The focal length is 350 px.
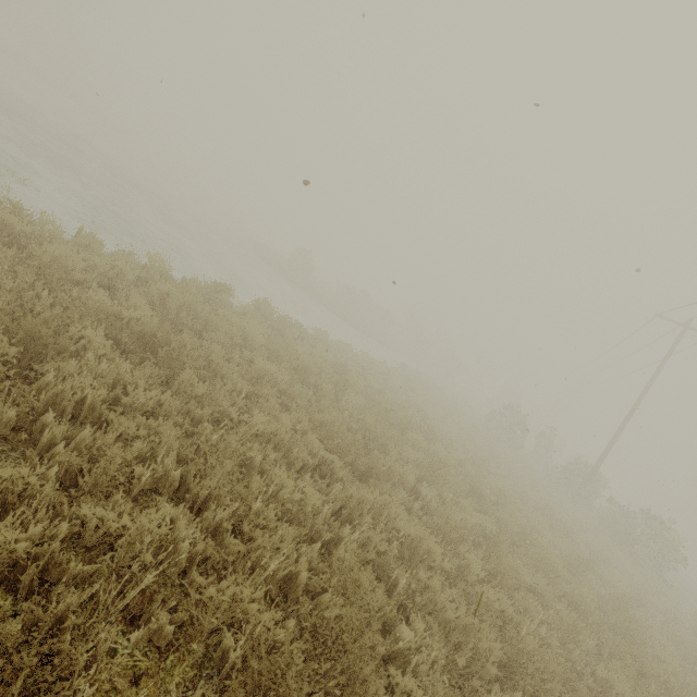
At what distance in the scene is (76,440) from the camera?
2.98 meters

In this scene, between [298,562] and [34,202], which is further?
[34,202]

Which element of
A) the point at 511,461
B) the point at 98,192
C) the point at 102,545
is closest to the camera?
the point at 102,545

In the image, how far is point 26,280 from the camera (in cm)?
441

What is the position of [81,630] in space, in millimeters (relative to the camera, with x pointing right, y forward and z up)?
(-1693, 2207, -1783)

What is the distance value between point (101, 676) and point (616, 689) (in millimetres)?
6699

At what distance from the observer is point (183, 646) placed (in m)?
2.50

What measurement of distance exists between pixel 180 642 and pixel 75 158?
1907cm

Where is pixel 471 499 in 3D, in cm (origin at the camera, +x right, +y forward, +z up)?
(321, 914, -396)

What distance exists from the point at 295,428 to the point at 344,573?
2748mm

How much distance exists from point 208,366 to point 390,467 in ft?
12.8

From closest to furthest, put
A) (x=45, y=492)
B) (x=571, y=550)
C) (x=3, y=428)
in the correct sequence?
(x=45, y=492) < (x=3, y=428) < (x=571, y=550)

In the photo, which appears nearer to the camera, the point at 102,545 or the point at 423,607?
the point at 102,545

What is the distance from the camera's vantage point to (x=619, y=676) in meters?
5.08

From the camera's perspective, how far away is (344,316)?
30.2 metres

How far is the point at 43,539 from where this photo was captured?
2.34m

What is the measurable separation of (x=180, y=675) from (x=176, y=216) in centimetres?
2122

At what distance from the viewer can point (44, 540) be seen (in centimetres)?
228

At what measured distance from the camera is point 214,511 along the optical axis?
11.0 ft

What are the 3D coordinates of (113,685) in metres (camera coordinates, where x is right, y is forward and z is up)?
(-1.42, 2.11, -2.04)

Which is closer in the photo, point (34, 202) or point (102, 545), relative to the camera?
point (102, 545)
